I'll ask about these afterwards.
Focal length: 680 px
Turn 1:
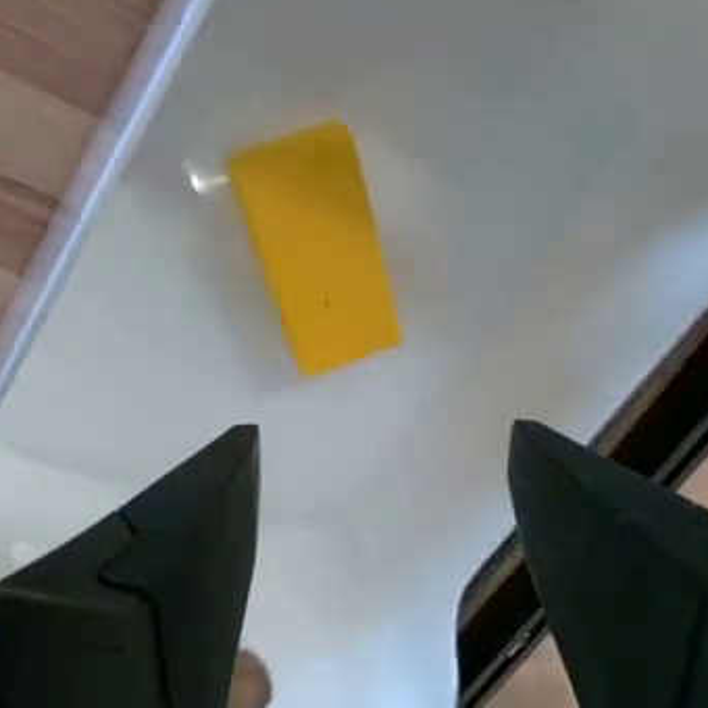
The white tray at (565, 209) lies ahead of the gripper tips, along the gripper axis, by 110 mm.
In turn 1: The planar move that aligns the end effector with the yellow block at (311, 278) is 14 mm left and 9 mm up.
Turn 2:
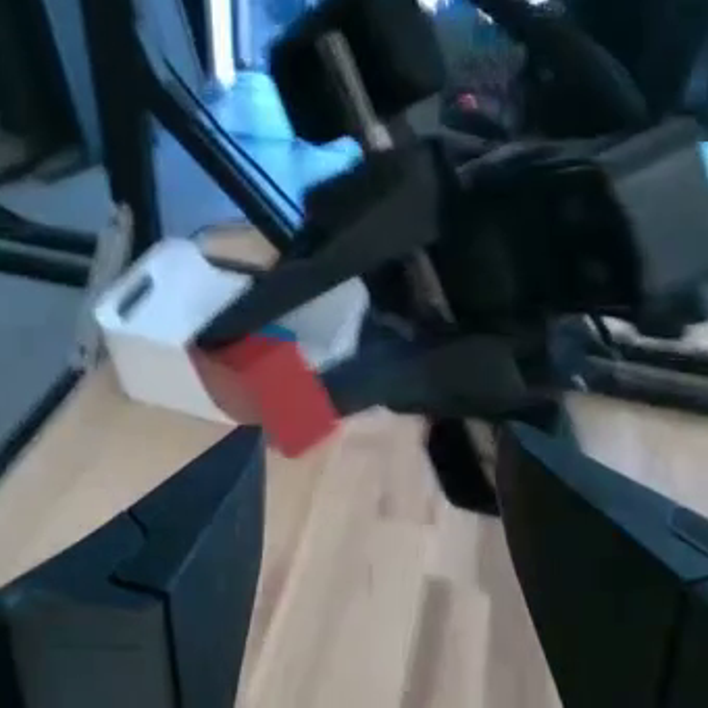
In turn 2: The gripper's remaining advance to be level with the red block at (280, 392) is 69 mm.
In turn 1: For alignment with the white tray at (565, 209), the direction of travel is right.
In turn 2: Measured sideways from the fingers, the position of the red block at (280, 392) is 22 mm left.
